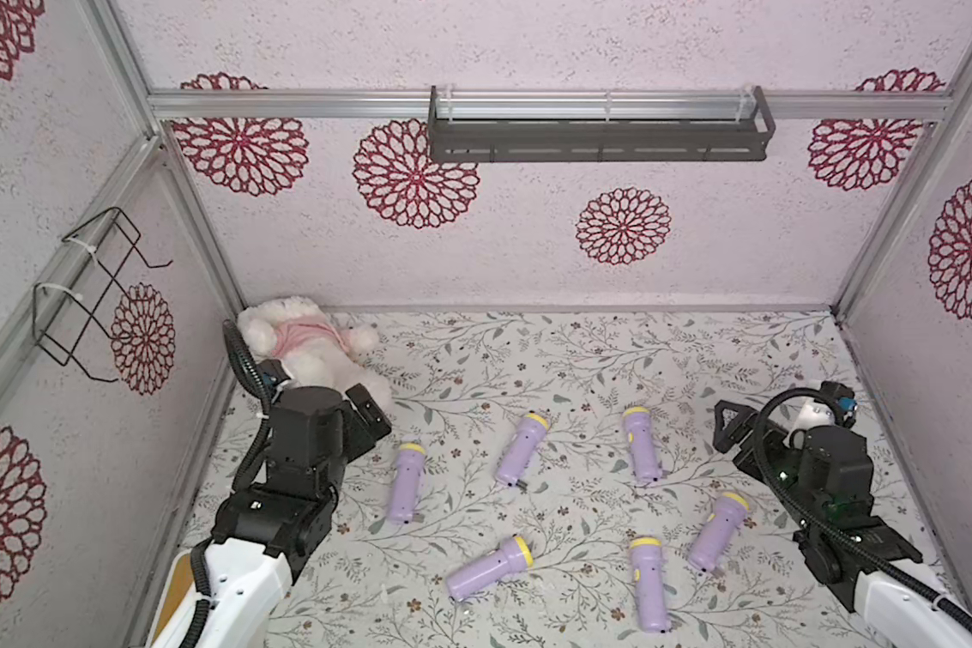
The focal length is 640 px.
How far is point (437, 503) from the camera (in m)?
0.980
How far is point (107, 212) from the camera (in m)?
0.836
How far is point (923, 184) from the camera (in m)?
1.030
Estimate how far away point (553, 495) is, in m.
0.985
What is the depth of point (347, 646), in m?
0.845
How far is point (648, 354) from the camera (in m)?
1.171
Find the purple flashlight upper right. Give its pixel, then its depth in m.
(637, 422), 1.026 m
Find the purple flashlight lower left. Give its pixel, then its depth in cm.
(518, 555), 88.5 cm
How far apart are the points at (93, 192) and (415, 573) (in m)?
0.676
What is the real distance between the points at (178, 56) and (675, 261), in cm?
86.8
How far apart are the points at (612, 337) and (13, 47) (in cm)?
93.7
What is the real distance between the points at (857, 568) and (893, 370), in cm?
68.6
